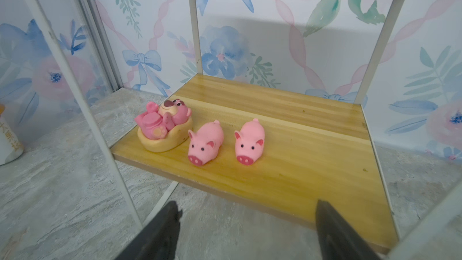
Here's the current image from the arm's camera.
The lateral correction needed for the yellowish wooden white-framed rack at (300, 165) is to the right.
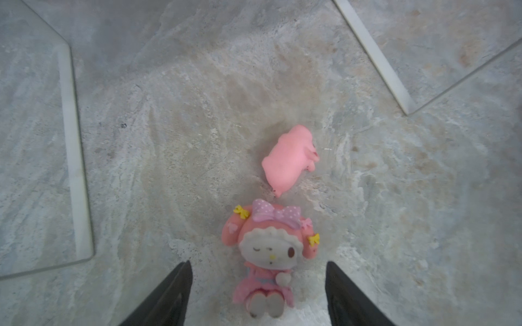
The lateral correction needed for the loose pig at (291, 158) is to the right.
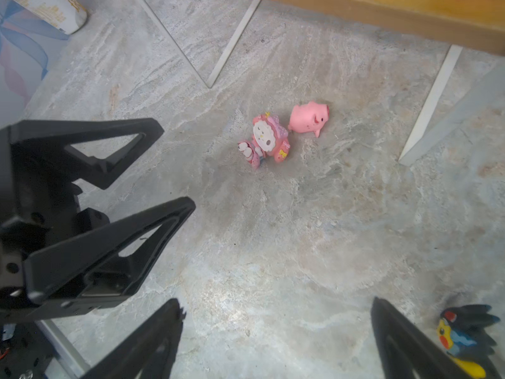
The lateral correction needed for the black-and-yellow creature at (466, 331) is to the right.
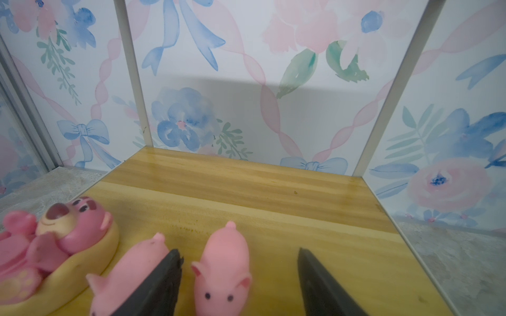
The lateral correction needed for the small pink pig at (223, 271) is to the left.
